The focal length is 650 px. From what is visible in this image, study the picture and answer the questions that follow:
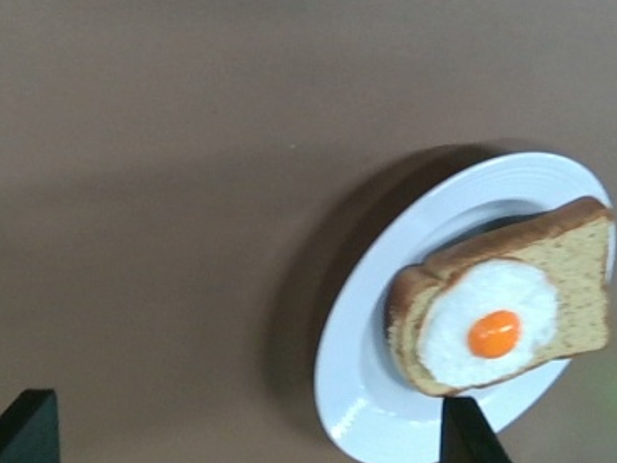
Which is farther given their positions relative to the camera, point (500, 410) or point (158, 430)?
point (500, 410)

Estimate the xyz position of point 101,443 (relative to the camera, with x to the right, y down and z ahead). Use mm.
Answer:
(-110, 112, 349)

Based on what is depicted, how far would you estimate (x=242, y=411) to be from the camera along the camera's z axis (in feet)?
1.269

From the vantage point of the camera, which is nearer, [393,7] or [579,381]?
[393,7]

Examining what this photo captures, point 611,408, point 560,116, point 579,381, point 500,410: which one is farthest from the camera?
point 611,408

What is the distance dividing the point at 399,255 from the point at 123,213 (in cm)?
14.2

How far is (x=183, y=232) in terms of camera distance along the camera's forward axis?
31.2 cm

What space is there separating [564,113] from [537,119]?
0.022 meters

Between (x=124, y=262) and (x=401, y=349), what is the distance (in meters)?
0.176

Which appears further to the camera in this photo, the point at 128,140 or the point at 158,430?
the point at 158,430

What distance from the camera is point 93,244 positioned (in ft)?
0.962

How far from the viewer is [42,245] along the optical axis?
0.927ft

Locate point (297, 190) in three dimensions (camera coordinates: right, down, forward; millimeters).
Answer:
(-6, -21, 331)

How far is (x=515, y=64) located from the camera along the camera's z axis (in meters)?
0.360

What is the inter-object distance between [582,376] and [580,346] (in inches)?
5.40

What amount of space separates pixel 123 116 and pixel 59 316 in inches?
3.96

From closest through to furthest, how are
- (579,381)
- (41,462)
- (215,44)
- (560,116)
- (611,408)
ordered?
(41,462)
(215,44)
(560,116)
(579,381)
(611,408)

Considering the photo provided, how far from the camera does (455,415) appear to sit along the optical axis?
5.59 inches

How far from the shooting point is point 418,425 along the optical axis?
1.403 ft

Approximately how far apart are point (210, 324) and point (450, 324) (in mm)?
139

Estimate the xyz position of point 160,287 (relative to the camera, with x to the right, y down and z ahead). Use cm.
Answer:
(-7.3, 2.7, 32.1)

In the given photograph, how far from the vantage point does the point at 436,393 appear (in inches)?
16.63

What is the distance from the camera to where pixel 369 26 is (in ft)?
1.005
